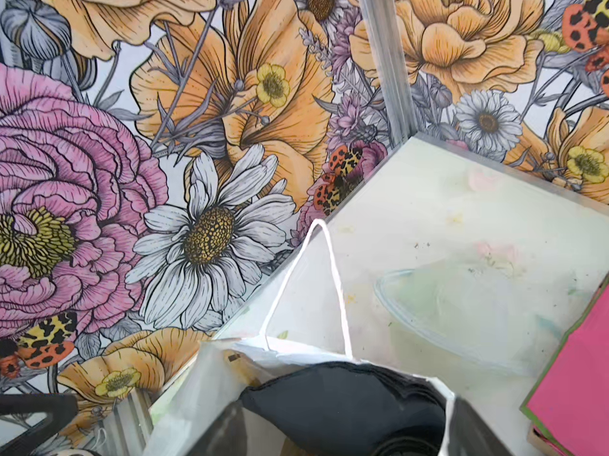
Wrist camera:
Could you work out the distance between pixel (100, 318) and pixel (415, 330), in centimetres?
46 centimetres
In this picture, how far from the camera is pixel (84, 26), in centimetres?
37 centimetres
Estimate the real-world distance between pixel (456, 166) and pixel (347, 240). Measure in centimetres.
24 centimetres
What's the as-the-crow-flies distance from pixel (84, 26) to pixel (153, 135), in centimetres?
12 centimetres
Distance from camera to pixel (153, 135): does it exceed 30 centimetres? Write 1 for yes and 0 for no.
1
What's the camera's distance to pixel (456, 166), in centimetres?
58 centimetres
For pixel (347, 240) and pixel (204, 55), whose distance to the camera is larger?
pixel (347, 240)
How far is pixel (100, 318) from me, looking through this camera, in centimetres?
53 centimetres
